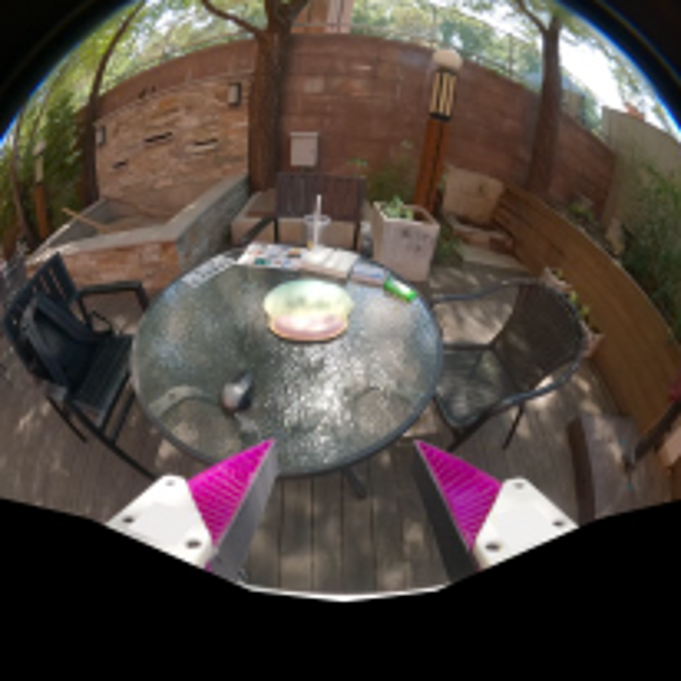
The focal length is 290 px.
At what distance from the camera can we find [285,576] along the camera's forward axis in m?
0.784

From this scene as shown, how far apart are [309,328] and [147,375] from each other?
38.8 cm

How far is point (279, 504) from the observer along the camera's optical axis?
1.007m

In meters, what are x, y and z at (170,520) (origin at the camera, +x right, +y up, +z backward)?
(-0.055, -0.058, -0.066)

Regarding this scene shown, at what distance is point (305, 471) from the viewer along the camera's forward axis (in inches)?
17.21

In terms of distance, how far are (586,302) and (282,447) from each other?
277.2cm

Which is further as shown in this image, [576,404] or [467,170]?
[467,170]

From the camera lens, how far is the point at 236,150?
274.0cm

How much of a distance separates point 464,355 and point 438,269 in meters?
1.553

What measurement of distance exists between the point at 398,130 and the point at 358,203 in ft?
7.600

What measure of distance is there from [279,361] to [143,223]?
12.311 feet

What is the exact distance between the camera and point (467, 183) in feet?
9.984

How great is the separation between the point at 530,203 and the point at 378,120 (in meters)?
2.030

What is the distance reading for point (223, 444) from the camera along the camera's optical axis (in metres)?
0.452

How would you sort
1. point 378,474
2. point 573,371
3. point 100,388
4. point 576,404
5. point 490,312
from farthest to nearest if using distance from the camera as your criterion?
point 490,312 > point 576,404 > point 378,474 > point 100,388 > point 573,371

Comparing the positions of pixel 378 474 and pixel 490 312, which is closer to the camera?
pixel 378 474

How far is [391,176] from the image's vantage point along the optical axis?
10.095ft

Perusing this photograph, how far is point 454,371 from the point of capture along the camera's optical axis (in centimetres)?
107.6

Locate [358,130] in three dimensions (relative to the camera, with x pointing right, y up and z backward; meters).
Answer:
(0.209, 2.511, -2.783)

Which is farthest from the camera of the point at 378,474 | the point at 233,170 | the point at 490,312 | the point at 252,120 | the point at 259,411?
the point at 233,170

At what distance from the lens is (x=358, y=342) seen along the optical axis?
661mm

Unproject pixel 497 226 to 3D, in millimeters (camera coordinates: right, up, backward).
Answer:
(2096, 1527, -3240)

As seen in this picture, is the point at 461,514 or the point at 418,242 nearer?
the point at 461,514
